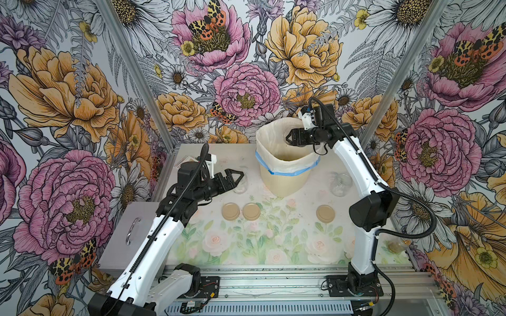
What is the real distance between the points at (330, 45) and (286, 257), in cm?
90.8
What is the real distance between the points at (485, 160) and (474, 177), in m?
0.062
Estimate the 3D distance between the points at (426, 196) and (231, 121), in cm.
96.9
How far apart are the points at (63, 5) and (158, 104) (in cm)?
49.2
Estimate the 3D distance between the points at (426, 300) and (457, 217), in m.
0.329
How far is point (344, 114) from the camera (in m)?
1.109
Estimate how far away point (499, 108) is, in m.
0.562
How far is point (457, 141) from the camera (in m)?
0.679
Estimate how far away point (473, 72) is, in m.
0.627
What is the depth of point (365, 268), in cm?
63.3
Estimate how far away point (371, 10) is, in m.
0.757
